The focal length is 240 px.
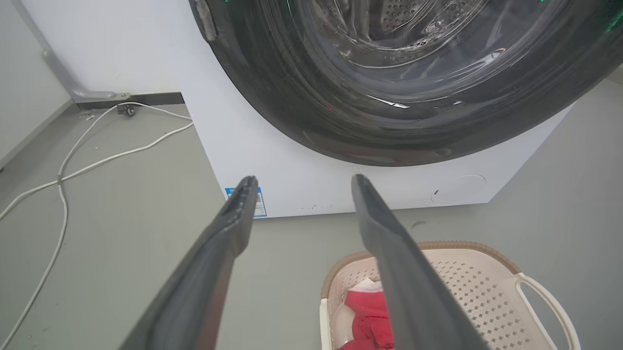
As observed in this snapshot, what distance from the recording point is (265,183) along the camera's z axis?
1.515 ft

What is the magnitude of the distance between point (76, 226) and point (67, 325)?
0.263 meters

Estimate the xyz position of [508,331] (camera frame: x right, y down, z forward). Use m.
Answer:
(0.306, 0.251, 0.345)

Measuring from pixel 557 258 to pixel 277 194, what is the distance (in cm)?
63.9

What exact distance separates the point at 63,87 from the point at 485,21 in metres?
1.294

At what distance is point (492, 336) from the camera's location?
14.57 inches

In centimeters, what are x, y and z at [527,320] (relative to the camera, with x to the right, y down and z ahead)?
(31.3, 21.8, 32.0)

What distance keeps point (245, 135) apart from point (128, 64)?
0.841 metres

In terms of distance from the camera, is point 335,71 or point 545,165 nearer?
point 335,71

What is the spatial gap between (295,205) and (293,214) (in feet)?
0.124

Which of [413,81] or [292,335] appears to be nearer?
[413,81]

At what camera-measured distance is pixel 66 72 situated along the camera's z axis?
0.858 m

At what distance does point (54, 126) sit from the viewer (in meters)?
0.915

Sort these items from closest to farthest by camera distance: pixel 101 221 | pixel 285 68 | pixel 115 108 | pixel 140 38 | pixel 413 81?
pixel 285 68
pixel 413 81
pixel 101 221
pixel 140 38
pixel 115 108

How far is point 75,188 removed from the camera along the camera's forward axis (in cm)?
68.8

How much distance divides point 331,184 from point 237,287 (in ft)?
0.932

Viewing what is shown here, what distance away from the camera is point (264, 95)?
29.0 cm

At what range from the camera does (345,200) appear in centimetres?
52.4

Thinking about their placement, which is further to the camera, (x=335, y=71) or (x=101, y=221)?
(x=101, y=221)

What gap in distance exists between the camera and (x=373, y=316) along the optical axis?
15.34 inches

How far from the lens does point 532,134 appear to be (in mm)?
417

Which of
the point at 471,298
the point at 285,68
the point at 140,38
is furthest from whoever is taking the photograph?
the point at 140,38

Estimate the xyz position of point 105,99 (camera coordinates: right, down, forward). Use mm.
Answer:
(-812, -274, 922)
